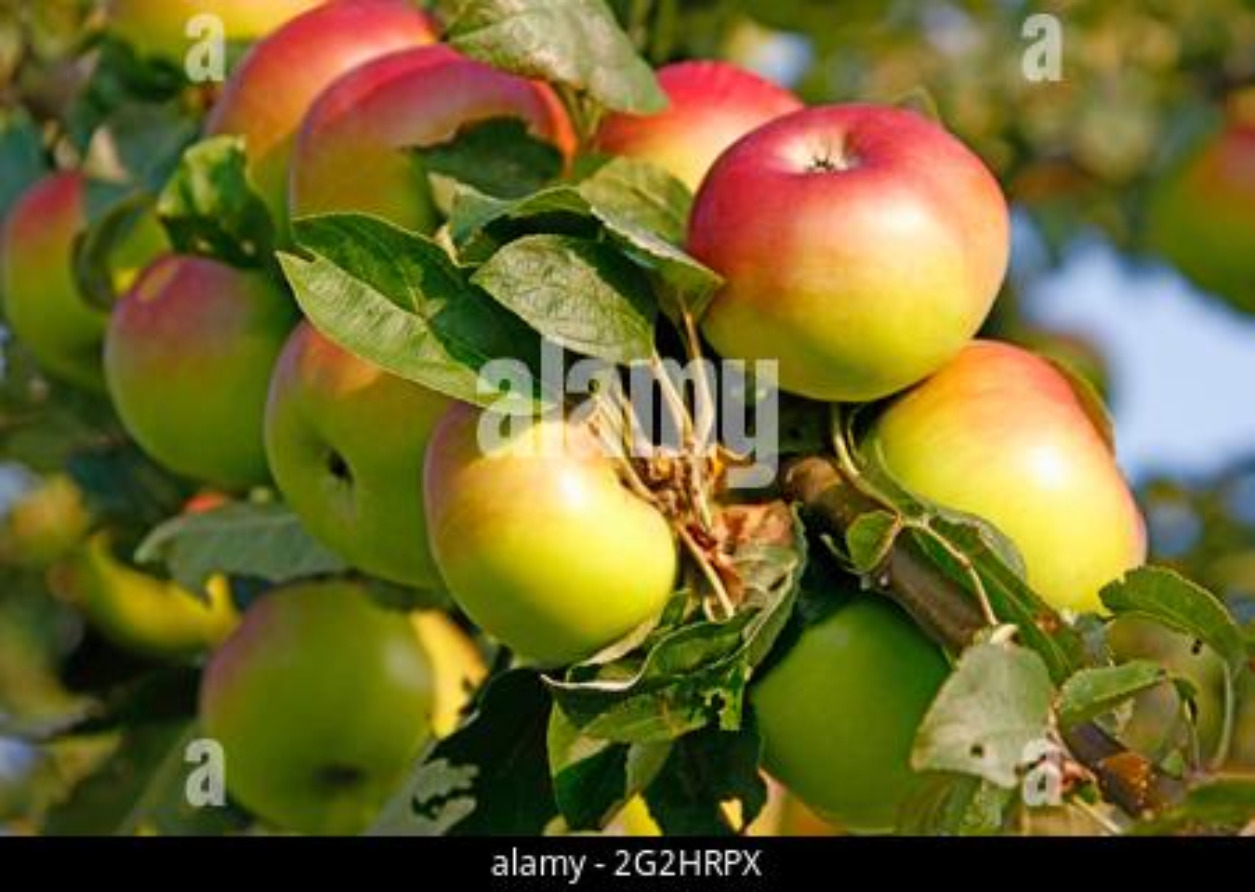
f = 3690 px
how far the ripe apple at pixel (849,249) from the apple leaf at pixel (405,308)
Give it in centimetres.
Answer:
About 10.8 cm.
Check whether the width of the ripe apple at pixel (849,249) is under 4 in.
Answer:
Yes.
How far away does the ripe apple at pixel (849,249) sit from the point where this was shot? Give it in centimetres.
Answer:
About 88.9 cm.
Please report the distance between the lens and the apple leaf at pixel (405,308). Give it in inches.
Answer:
About 34.9 in.
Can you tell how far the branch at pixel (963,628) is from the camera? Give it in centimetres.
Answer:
About 85.9 cm.
